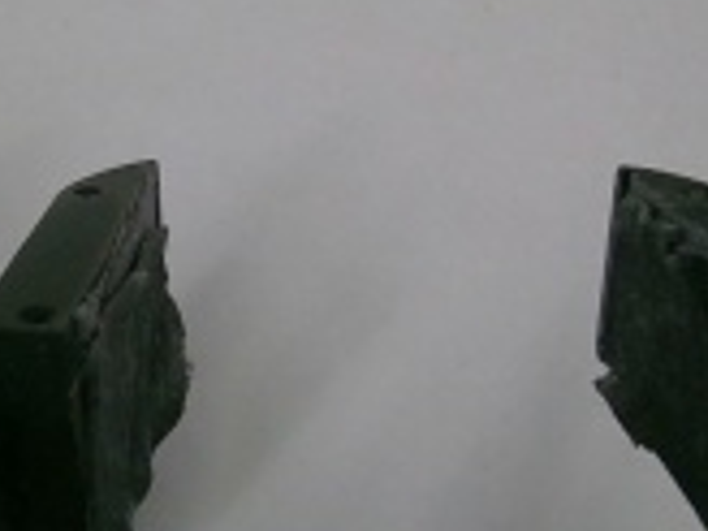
The distance between the lens and pixel 239,148 is 0.15m.
The distance between the lens and pixel 489,105 is 0.16m.
The distance between the lens and pixel 19,148 is 0.13m.
The distance between the lens and pixel 455,403 is 0.14m.
The distance between the lens and pixel 567,494 is 0.14m.
The distance between the lens and pixel 170,360 is 0.11m.
